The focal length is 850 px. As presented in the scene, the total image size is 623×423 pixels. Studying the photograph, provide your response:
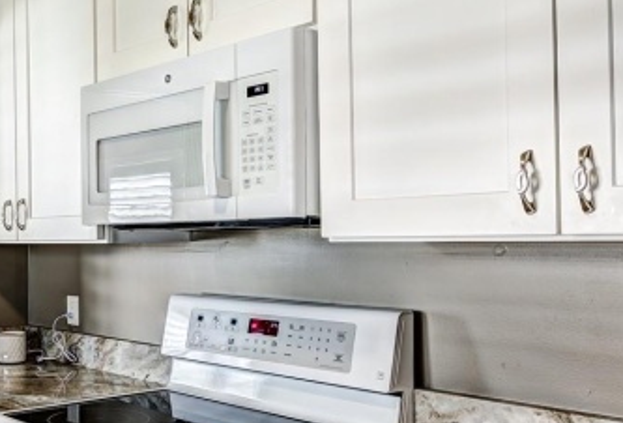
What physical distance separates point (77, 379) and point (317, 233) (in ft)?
3.30

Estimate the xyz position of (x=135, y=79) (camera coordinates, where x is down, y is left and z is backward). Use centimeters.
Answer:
(-33, 44, -210)

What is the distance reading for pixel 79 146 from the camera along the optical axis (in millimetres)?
2341

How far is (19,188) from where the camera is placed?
260 centimetres

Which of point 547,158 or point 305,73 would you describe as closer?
point 547,158

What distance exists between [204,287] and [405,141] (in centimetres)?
107

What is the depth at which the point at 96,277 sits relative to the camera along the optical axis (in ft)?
9.45

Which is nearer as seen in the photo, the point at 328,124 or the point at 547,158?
the point at 547,158

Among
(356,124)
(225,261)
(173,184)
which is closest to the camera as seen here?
(356,124)

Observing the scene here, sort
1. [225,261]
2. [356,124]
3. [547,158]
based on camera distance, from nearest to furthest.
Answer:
[547,158], [356,124], [225,261]

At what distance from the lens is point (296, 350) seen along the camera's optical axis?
2056 mm

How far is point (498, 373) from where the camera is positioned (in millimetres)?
1857

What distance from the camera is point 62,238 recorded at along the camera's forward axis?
2423mm

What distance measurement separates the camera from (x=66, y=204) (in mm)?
2397

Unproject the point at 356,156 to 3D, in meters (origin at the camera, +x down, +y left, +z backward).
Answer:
(-0.11, -0.08, -1.68)

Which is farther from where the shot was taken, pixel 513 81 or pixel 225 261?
pixel 225 261

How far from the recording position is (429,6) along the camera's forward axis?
1.57 meters

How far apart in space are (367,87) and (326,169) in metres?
0.18

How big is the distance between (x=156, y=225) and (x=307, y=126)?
1.68 feet

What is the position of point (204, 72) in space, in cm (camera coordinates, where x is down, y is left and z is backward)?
(-32, 24, -192)

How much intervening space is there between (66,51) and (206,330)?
902 millimetres

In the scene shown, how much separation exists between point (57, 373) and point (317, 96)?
1509mm

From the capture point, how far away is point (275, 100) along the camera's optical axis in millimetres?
1769
